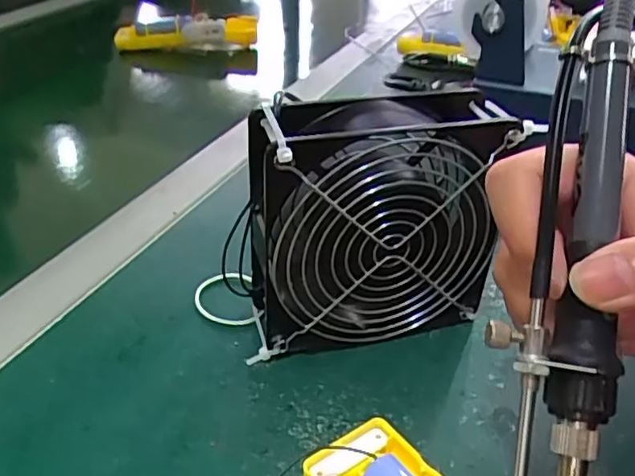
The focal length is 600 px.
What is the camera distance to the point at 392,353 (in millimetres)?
316

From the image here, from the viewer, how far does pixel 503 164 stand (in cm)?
19.4

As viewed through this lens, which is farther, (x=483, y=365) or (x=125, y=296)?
(x=125, y=296)

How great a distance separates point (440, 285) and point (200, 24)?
498mm

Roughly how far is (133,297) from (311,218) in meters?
0.137

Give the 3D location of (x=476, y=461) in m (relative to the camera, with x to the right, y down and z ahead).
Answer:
(0.070, 0.099, 0.263)

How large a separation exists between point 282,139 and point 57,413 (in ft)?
0.537

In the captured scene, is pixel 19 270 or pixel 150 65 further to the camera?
pixel 19 270

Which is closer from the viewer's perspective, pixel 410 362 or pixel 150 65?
pixel 410 362

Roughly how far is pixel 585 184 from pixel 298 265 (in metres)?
0.130

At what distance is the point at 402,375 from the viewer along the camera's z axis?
302 mm

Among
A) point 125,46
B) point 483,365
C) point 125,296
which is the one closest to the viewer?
point 483,365

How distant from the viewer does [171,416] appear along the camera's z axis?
0.906ft

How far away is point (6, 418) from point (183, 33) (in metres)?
0.521

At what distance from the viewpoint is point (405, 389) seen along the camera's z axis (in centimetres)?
29.5

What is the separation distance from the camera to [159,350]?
0.307 metres

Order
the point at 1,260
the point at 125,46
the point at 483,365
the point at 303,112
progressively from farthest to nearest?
the point at 1,260
the point at 125,46
the point at 483,365
the point at 303,112

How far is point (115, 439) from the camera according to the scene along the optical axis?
266 mm

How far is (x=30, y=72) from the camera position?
123.7 centimetres

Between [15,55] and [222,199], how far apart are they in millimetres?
1009

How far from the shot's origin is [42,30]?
1136 mm

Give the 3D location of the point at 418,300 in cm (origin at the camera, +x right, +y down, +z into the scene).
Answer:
(5.2, 3.2, 30.9)

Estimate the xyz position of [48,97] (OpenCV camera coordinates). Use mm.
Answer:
(-580, -303, 1292)
